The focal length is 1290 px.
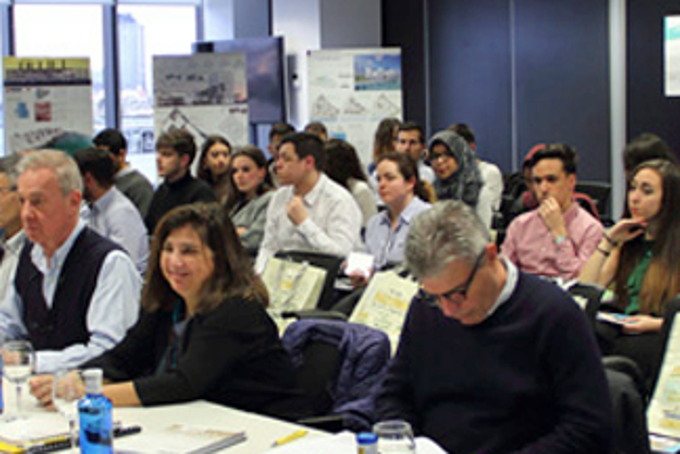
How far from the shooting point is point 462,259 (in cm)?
323

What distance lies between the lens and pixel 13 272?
5.11 m

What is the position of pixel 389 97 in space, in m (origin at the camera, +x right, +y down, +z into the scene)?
(0.50, -1.32, 13.20)

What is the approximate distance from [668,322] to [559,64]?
32.7 feet

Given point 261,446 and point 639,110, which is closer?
point 261,446

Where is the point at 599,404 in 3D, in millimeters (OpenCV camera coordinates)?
(646, 442, 3250)

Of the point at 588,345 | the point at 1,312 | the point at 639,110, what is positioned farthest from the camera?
the point at 639,110

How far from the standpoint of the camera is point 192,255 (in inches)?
150

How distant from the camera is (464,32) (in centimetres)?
1471

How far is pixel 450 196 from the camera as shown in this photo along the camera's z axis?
9519 millimetres

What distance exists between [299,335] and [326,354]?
0.35 feet

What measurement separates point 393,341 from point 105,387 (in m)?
1.54

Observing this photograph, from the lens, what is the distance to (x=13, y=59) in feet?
37.4

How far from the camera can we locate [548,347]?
3.28 m

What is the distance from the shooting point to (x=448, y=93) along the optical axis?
14.9 m

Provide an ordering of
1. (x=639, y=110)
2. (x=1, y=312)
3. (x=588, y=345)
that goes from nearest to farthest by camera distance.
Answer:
(x=588, y=345) < (x=1, y=312) < (x=639, y=110)

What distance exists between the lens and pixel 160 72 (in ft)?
40.6

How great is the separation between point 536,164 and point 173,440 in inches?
120

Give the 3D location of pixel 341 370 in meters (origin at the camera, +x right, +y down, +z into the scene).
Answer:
(0.00, 0.45, 4.04)

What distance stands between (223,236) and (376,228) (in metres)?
3.24

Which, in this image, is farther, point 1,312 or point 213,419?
point 1,312

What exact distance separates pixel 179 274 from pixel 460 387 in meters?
0.95
